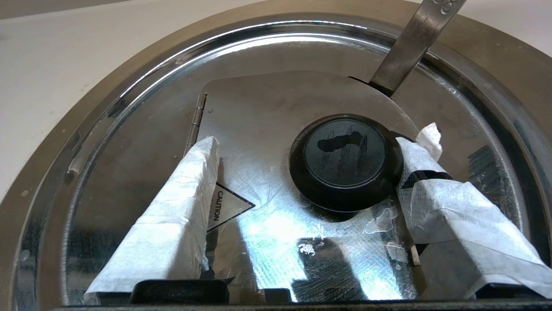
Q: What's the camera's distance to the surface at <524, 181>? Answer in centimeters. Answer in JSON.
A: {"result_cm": 11.8}
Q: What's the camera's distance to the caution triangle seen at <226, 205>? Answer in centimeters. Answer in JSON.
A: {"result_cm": 12.0}
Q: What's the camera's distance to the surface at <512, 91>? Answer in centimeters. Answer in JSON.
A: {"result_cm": 13.9}
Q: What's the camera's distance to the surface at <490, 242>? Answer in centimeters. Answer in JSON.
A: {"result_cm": 6.9}
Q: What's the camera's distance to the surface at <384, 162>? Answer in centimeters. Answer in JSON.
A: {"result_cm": 10.1}
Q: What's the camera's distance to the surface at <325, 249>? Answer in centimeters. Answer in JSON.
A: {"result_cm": 10.6}
